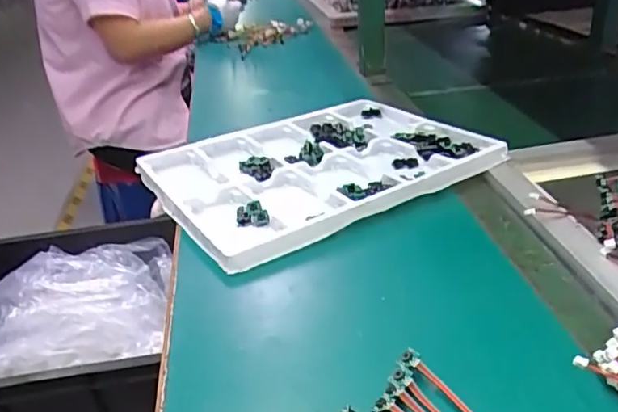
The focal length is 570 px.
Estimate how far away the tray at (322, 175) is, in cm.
69.2
